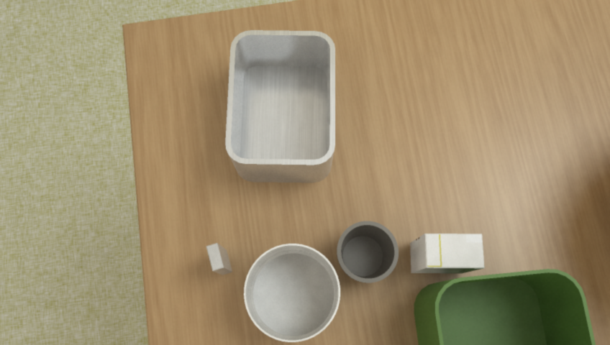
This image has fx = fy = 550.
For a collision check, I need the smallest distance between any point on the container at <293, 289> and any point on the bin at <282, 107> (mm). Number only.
68
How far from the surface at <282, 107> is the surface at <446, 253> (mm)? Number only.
220
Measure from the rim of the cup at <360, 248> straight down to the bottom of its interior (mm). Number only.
43
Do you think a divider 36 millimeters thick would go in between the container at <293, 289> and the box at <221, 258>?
No
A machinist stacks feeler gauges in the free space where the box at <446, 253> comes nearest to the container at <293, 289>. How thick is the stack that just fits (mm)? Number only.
74
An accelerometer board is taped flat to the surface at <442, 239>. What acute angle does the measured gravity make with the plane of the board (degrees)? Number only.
90
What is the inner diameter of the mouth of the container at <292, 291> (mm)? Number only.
78
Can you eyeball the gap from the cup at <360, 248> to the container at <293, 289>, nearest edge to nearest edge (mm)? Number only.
8
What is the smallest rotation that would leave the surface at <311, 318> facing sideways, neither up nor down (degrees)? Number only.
90
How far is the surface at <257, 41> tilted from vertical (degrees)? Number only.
0
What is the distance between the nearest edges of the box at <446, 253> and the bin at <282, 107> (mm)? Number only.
104
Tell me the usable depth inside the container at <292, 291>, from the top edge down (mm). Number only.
61
